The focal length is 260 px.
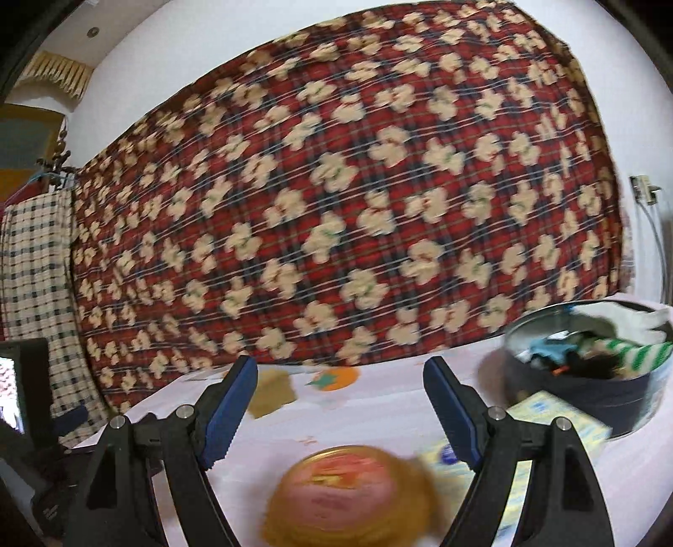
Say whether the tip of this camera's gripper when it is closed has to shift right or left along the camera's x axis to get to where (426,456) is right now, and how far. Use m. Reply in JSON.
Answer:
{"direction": "right", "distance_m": 0.062}

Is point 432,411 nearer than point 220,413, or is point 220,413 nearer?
point 220,413

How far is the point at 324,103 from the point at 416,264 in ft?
1.165

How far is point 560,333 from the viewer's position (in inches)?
12.51

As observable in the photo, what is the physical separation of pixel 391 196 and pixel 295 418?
0.383 metres

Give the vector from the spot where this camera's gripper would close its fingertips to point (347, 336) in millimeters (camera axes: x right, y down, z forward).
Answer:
(13, 47, 336)

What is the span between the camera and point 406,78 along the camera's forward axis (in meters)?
0.357

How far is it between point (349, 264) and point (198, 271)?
31.5cm

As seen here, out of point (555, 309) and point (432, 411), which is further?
point (555, 309)

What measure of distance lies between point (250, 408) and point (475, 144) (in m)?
0.585

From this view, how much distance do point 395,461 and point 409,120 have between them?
490 mm

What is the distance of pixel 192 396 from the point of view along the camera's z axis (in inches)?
17.65

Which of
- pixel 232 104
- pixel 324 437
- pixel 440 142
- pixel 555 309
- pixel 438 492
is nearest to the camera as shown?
pixel 438 492

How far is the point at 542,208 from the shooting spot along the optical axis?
1.230 ft

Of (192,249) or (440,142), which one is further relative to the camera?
(192,249)

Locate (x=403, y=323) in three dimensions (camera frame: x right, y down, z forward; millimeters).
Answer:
(114, 60, 451)

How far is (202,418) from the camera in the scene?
2.72 inches

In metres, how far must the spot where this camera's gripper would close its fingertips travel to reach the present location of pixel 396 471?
0.098

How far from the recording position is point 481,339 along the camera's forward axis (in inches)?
17.67

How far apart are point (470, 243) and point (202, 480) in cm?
46.5

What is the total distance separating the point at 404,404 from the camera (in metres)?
0.320

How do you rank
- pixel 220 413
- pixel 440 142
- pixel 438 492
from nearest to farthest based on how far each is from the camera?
1. pixel 220 413
2. pixel 438 492
3. pixel 440 142

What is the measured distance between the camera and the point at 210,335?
0.516 m

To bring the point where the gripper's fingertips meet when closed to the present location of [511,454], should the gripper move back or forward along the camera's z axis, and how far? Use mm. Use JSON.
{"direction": "back", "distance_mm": 79}

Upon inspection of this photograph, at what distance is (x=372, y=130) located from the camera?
38.7cm

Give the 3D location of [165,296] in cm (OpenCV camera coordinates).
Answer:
(-41.0, 1.5, 51.0)

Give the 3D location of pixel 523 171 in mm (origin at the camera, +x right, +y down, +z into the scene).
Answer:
(352, -228, 364)
